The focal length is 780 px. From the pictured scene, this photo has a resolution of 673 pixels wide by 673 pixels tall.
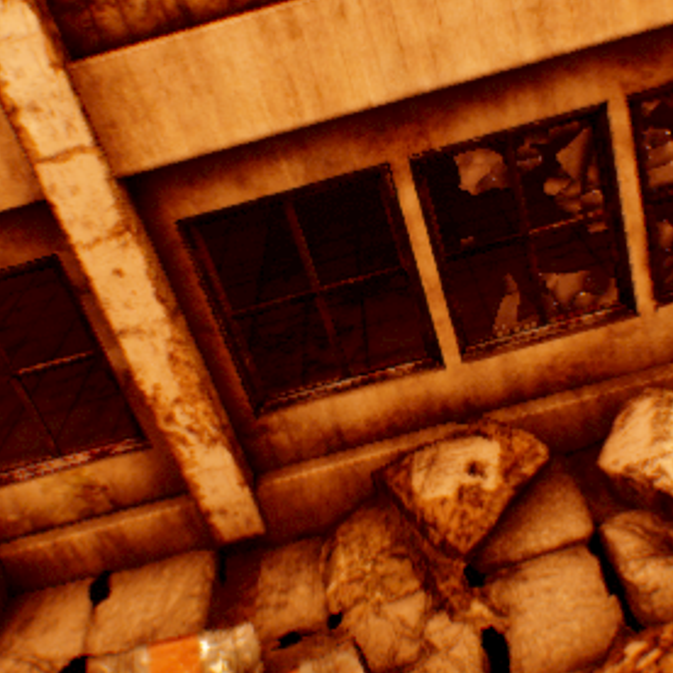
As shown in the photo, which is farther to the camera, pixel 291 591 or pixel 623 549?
pixel 291 591

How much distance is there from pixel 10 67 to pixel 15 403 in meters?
4.50

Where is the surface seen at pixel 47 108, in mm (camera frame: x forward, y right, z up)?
(4322, -1575, 1272)

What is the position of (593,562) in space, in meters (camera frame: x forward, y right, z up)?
(4.80, 1.58, -1.35)

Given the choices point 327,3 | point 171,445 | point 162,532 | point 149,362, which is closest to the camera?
point 327,3

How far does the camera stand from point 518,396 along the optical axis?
560 cm

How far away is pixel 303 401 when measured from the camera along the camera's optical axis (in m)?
5.64

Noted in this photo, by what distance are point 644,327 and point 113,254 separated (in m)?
3.56

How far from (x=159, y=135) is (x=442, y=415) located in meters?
2.75

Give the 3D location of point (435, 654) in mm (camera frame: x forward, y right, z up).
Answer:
(4597, 579, -1764)

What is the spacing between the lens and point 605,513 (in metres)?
5.05

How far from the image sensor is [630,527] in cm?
478

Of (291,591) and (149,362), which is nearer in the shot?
(149,362)

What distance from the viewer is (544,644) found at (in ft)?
14.8

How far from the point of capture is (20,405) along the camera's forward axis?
790 centimetres

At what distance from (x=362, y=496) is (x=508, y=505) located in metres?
1.09

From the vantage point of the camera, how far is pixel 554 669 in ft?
14.3

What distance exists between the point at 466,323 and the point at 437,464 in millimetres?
1640

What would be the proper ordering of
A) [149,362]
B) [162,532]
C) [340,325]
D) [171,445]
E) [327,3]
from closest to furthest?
[327,3] < [149,362] < [171,445] < [162,532] < [340,325]

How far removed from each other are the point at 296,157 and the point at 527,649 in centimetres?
313

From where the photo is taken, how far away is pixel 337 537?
5667 millimetres

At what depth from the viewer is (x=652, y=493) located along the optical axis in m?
4.76
